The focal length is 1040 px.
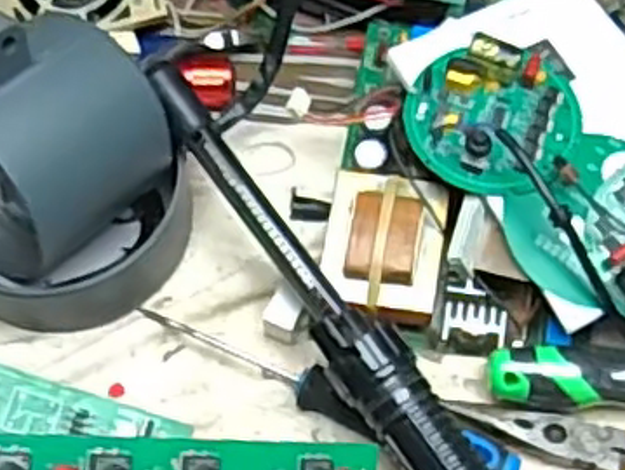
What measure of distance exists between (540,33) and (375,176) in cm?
9.6

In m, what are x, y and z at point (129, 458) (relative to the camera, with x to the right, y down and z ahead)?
(-0.053, 0.065, 0.301)

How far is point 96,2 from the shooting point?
453 millimetres

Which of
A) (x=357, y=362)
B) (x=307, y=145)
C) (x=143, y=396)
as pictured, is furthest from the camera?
(x=307, y=145)

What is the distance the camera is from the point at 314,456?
34.1 cm

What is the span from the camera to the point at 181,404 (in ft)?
1.375

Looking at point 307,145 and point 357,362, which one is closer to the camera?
point 357,362

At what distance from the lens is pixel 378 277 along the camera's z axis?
410mm

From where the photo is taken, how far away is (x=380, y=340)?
384mm

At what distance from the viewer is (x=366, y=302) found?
41.1 cm

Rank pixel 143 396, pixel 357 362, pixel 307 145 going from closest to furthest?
1. pixel 357 362
2. pixel 143 396
3. pixel 307 145

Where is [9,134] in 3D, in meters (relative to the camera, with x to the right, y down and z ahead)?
(-0.106, -0.035, 0.366)

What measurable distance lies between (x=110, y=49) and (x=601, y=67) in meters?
0.206

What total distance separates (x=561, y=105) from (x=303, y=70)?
14.0cm

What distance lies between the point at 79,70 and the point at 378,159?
12.9 centimetres

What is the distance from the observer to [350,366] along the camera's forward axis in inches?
14.95

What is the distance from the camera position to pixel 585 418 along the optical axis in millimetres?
404

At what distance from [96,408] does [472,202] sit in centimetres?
16.9

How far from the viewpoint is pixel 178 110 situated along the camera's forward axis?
0.413m

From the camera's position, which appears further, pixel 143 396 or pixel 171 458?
pixel 143 396

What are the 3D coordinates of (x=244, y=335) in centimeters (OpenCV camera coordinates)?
(-2.9, 4.2, 43.6)

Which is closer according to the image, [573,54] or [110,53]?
[110,53]

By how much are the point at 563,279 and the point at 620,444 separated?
6.8 cm
